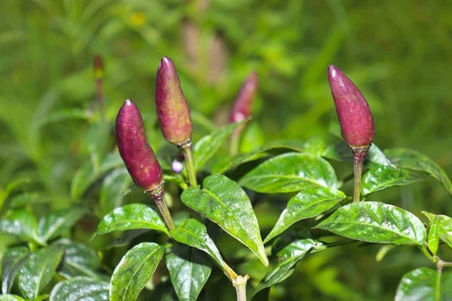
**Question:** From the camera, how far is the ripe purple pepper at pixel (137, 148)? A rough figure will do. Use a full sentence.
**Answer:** The depth of the ripe purple pepper at pixel (137, 148) is 27 cm.

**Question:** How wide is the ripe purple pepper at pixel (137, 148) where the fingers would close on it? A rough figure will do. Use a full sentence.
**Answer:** The ripe purple pepper at pixel (137, 148) is approximately 1 cm in width.

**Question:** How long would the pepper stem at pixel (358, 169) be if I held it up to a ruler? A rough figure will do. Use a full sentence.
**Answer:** At its longest, the pepper stem at pixel (358, 169) measures roughly 2 cm.

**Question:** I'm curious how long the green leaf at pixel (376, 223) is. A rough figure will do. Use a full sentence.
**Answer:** Along its longest axis, the green leaf at pixel (376, 223) measures 4 cm.

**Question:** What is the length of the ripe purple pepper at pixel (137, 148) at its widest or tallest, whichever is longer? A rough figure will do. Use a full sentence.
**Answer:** The span of the ripe purple pepper at pixel (137, 148) along its longest direction is 3 cm.

